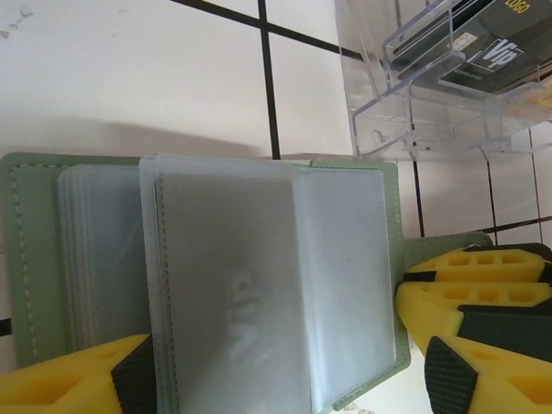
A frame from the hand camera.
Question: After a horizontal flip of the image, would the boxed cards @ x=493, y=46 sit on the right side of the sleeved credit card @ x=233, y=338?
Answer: No.

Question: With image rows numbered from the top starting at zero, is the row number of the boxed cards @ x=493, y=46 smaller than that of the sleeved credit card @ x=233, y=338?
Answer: Yes.

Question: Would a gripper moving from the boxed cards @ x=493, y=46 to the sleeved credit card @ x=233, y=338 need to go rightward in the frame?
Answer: No.

